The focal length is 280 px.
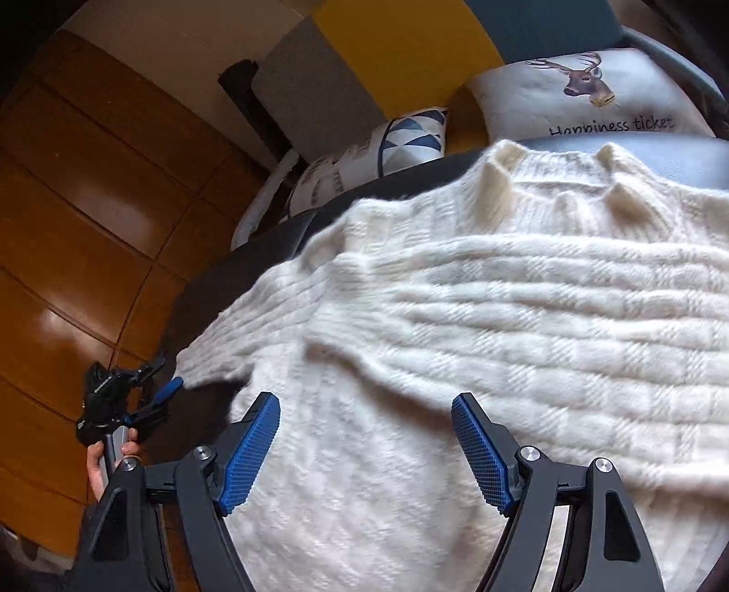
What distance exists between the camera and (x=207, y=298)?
20.80 inches

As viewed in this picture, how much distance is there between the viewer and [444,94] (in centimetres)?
51.0

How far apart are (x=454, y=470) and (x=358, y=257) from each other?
0.144 m

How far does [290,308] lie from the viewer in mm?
227

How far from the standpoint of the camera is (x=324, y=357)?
181mm

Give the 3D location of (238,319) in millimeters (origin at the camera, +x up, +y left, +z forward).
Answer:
(-2, 136, 287)

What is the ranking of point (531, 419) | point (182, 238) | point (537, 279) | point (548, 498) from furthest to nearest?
1. point (182, 238)
2. point (537, 279)
3. point (531, 419)
4. point (548, 498)

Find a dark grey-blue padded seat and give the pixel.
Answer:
[683,157]

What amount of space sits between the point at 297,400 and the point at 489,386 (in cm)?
12.1

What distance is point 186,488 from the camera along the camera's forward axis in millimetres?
52

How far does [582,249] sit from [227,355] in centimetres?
31.1

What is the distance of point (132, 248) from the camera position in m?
0.816

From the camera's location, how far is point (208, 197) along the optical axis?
106.6 cm

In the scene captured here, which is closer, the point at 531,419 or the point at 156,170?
the point at 531,419

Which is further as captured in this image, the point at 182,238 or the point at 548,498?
the point at 182,238

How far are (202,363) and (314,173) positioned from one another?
1.887 feet

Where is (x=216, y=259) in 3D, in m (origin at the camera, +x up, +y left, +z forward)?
(0.264, 0.665, 1.136)

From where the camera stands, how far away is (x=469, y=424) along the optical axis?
85 mm
